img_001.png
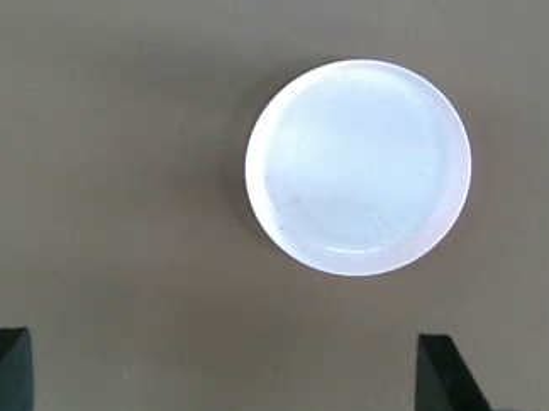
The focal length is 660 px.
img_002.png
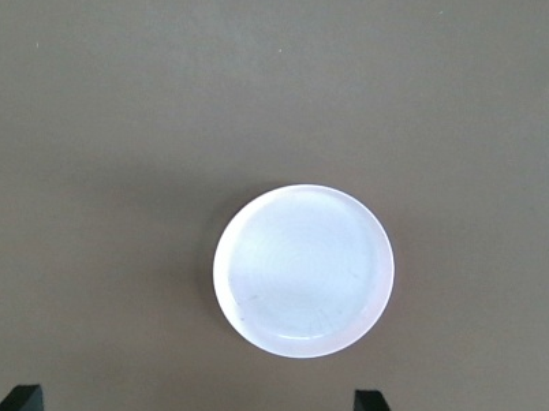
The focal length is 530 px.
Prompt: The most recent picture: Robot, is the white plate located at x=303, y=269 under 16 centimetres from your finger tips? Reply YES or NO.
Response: NO

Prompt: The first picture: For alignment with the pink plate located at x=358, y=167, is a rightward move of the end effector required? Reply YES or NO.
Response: YES

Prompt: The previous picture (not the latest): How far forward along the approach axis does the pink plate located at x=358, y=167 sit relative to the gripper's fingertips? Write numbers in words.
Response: Thirty-nine centimetres

